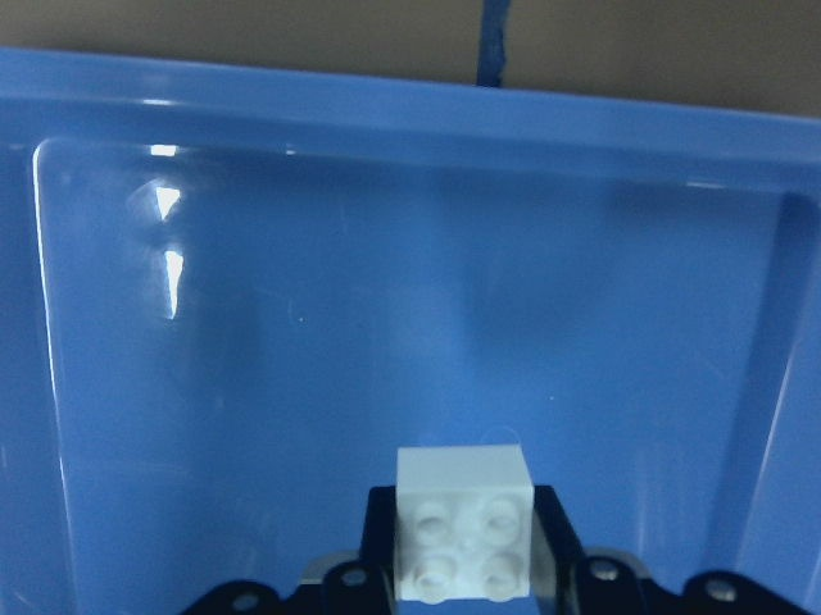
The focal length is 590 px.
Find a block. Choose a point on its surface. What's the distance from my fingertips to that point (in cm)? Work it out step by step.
Where the fingertips would meet: pixel (460, 523), depth ~ 16.0 cm
Block: pixel (463, 496), depth ~ 13.6 cm
Forward = object depth - fingertip depth = 13.6 - 16.0 = -2.4 cm
Right of the fingertips ~ -0.1 cm
Down from the fingertips ~ -1.5 cm
Distance = sqrt(forward**2 + right**2 + down**2) = sqrt((-2.4)**2 + (-0.1)**2 + (-1.5)**2) = 2.8 cm
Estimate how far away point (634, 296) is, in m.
0.225
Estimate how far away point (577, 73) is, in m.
0.203
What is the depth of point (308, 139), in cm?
19.1
